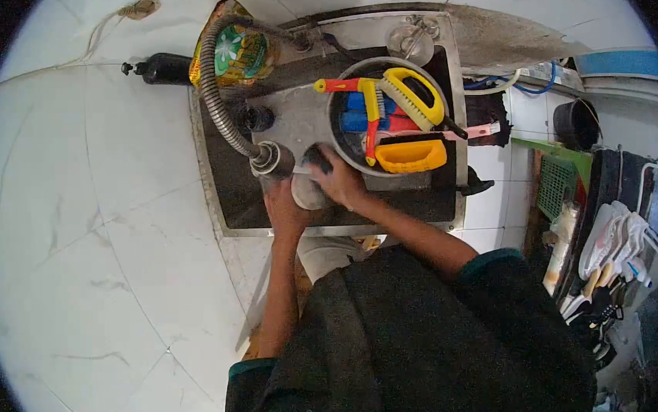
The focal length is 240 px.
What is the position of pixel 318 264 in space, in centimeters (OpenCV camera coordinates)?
(-2.8, 14.9, 59.9)

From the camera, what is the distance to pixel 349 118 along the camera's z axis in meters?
0.413

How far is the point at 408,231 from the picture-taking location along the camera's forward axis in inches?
15.20

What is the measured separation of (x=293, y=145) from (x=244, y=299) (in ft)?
1.647

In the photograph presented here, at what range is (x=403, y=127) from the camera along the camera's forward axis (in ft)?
1.370

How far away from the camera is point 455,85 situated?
357 mm

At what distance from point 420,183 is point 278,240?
407 millimetres

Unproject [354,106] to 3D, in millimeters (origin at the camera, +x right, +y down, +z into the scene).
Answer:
(45, -180, 400)

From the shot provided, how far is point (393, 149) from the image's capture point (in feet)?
1.221

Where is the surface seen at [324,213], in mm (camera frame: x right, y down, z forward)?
(-9, 15, 494)

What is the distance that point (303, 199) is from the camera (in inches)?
17.46

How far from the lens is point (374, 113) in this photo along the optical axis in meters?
0.373

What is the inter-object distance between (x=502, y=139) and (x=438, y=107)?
3.306 ft

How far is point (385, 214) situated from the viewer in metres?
0.410

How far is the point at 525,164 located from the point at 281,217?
1302 mm

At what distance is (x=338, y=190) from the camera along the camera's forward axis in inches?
17.05

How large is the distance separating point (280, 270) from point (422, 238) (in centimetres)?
26.0
